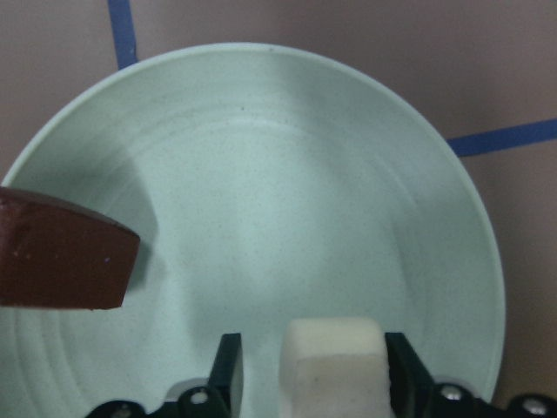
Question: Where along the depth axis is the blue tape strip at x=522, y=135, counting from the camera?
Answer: The depth is 18.6 cm.

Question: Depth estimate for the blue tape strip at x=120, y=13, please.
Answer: Roughly 18.7 cm from the viewpoint.

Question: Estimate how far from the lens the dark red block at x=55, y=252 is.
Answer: The dark red block at x=55, y=252 sits about 12.6 cm away.

